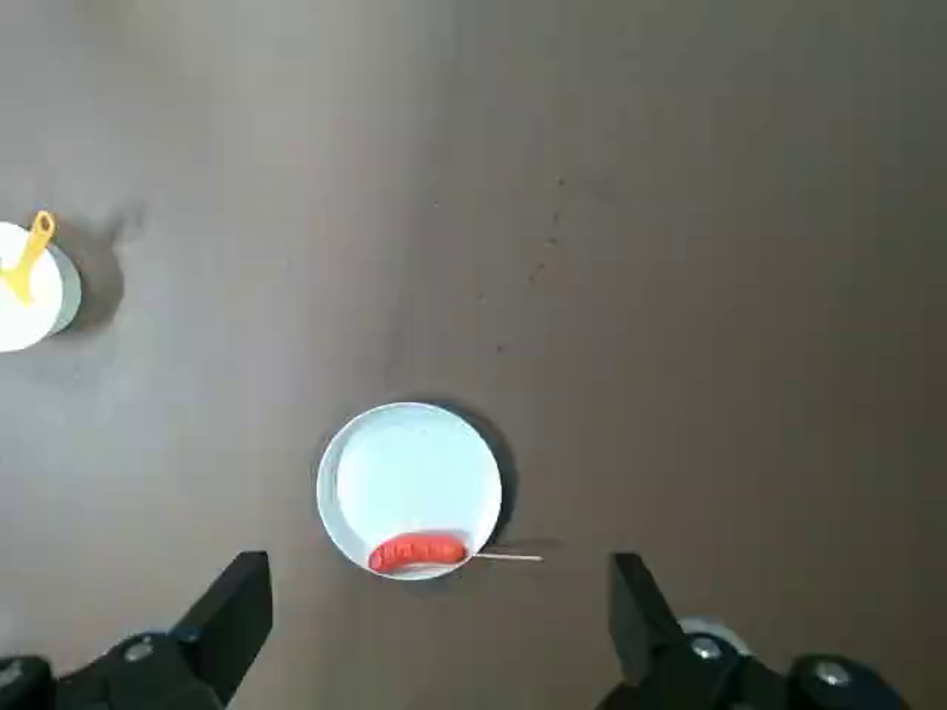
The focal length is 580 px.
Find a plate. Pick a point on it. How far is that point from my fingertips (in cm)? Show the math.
Where the fingertips would meet: at (444, 558), depth: about 15.6 cm
Plate: at (410, 471), depth: about 58.2 cm
Forward = object depth - fingertip depth = 58.2 - 15.6 = 42.6 cm
Right of the fingertips: about -5.7 cm
Down from the fingertips: about 6.1 cm
Straight-line distance = sqrt(forward^2 + right^2 + down^2) = sqrt(42.6^2 + (-5.7)^2 + 6.1^2) = 43.4 cm
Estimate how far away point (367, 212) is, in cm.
55.7
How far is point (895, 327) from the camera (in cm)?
56.6
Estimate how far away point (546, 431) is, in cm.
58.0
